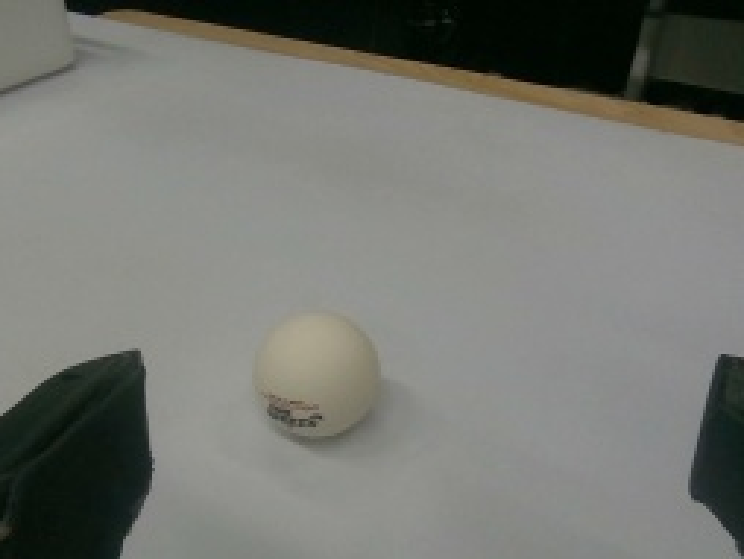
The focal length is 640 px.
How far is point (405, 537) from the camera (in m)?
0.18
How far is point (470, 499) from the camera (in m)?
0.19
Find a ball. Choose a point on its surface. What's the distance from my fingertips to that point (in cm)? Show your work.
Where the fingertips would meet: at (406, 387), depth ~ 11.2 cm
Ball: at (317, 364), depth ~ 18.9 cm
Forward = object depth - fingertip depth = 18.9 - 11.2 = 7.7 cm
Right of the fingertips ~ -2.0 cm
Down from the fingertips ~ -0.2 cm
Straight-line distance = sqrt(forward**2 + right**2 + down**2) = sqrt(7.7**2 + (-2.0)**2 + (-0.2)**2) = 8.0 cm
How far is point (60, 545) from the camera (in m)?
0.07
